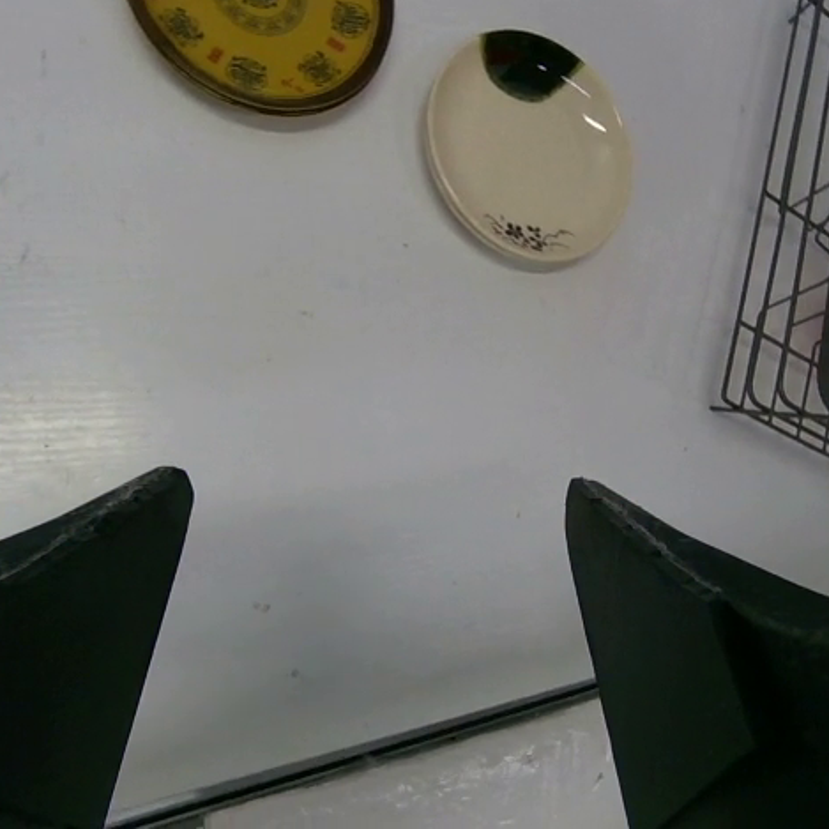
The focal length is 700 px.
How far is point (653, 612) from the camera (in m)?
0.097
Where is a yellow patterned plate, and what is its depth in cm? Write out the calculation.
Position in the image: (278, 46)
Opposite edges: (158, 47), (384, 47)
Size in pixels = 384 - 158 = 226 px
Real size ≈ 12.9 cm
Depth = focal length * real size / size in pixels = 700 * 12.9 / 226 = 40.0 cm
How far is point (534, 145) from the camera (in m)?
0.460
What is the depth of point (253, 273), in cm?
37.7
